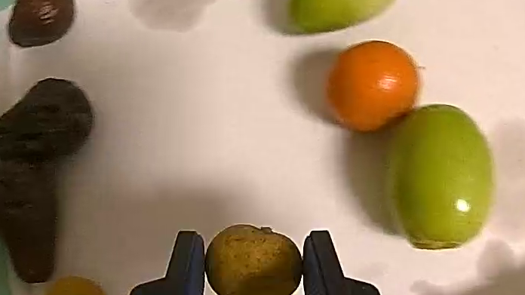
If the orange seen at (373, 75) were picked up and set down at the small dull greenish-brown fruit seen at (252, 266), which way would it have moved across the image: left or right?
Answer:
left
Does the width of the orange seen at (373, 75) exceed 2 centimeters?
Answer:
yep
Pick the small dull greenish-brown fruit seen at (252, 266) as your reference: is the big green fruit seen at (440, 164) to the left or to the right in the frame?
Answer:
right
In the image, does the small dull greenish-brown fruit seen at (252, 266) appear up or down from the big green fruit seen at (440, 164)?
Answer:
down
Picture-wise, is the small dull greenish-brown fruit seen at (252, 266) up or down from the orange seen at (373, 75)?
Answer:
down
